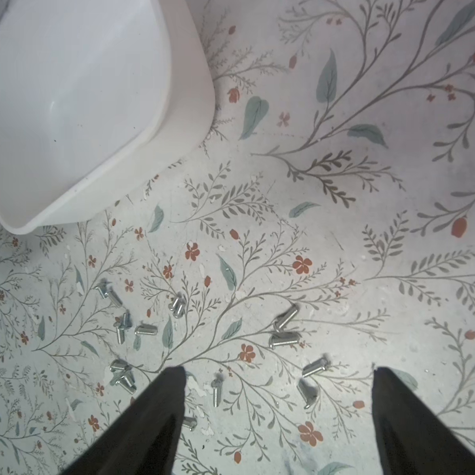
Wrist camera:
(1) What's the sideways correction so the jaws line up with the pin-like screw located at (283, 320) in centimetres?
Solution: Right: 0.4 centimetres.
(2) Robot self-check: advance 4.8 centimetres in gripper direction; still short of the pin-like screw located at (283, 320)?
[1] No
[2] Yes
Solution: [2] Yes
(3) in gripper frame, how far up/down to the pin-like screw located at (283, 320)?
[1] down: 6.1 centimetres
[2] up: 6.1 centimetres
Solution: [1] down: 6.1 centimetres
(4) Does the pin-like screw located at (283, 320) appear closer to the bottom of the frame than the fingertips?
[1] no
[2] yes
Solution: [1] no
